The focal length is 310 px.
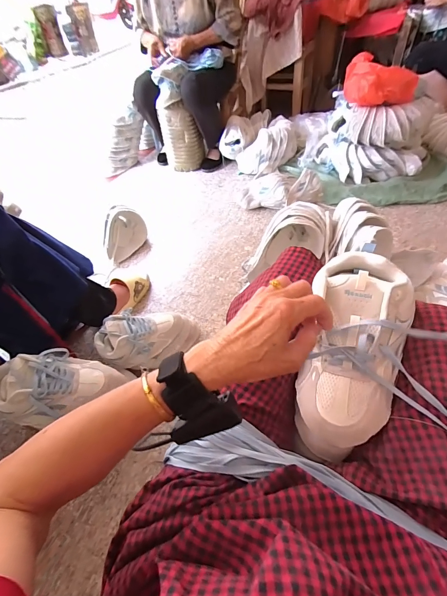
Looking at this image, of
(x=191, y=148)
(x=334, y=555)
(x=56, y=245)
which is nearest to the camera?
(x=334, y=555)

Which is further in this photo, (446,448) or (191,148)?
(191,148)

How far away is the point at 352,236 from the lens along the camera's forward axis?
2.630ft

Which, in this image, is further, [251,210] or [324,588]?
[251,210]

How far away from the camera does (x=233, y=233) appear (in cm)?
126.6

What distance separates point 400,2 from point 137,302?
2.013 metres

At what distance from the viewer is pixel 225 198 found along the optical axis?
142.2cm

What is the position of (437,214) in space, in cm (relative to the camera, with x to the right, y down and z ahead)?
(84.7, -33.3, 122.8)

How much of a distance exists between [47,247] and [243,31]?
1478 millimetres

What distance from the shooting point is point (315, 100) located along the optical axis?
176.2cm

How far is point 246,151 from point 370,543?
151.4 cm

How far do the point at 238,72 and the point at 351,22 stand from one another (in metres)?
0.634

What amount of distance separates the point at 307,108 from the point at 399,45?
49.3 centimetres

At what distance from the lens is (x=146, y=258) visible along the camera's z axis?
1.215 metres

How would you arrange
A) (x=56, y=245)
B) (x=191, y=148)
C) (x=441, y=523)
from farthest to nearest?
(x=191, y=148) → (x=56, y=245) → (x=441, y=523)

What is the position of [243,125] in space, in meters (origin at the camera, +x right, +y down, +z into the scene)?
(0.098, -0.837, 1.499)

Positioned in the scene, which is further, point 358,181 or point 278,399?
point 358,181

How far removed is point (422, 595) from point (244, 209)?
49.67 inches

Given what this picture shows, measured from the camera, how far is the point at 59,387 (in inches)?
24.42

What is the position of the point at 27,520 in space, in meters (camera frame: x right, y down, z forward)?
(-0.150, 0.171, 0.238)

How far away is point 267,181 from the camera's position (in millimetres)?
1268

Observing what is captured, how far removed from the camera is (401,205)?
1.281 metres

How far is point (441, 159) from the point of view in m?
1.421
